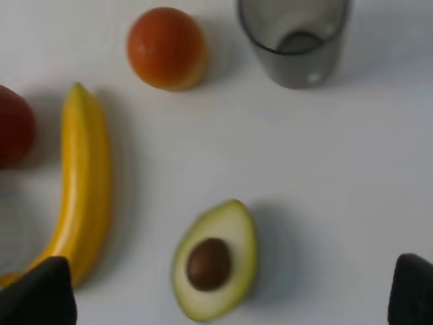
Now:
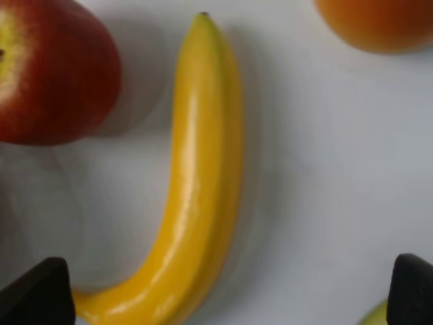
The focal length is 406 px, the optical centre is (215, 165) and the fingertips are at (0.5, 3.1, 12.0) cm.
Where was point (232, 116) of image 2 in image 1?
[94, 136]
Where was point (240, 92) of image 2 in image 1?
[101, 123]
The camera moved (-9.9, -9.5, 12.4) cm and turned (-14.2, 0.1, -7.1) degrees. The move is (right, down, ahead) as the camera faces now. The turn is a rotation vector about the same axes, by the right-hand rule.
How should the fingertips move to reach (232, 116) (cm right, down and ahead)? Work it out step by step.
Same point in image 1: (94, 136)
Lens distortion: small
Without the rotation = (94, 136) rotated by (14.2, -0.1, 7.1) degrees = (98, 15)
Parallax in x = 98 - 232 = -134 px
Pixels from centre = 98 - 215 = -117 px
Depth = (focal length * move right - pixels from centre * move ahead) / parallax = (406 * (-9.9) - (-117) * 12.4) / (-134) = (-4019.4 - (-1450.8)) / (-134) = -2568.6 / (-134) = 19.2 cm
Right of the camera = (x - centre x) * depth / focal length = (232 - 215) * 19.2 / 406 = 0.8 cm
Down from the camera = (y - centre y) * depth / focal length = (116 - 165) * 19.2 / 406 = -2.3 cm
Offset = (right, down, depth) - fingertips = (0.8, -2.3, 19.2) - (0.5, 3.1, 12.0) = (0.3, -5.4, 7.2) cm
Between the fingers? no
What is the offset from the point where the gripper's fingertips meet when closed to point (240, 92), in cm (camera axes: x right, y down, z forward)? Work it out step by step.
Same point in image 1: (101, 123)
Lens distortion: small
Without the rotation = (101, 123) rotated by (14.2, -0.1, 7.1) degrees = (106, 1)
Parallax in x = 106 - 240 = -134 px
Pixels from centre = 106 - 215 = -109 px
Depth = (focal length * move right - pixels from centre * move ahead) / parallax = (406 * (-9.9) - (-109) * 12.4) / (-134) = (-4019.4 - (-1351.6)) / (-134) = -2667.8 / (-134) = 19.9 cm
Right of the camera = (x - centre x) * depth / focal length = (240 - 215) * 19.9 / 406 = 1.2 cm
Down from the camera = (y - centre y) * depth / focal length = (92 - 165) * 19.9 / 406 = -3.6 cm
Offset = (right, down, depth) - fingertips = (1.2, -3.6, 19.9) - (0.5, 3.1, 12.0) = (0.7, -6.7, 7.9) cm
Between the fingers? no
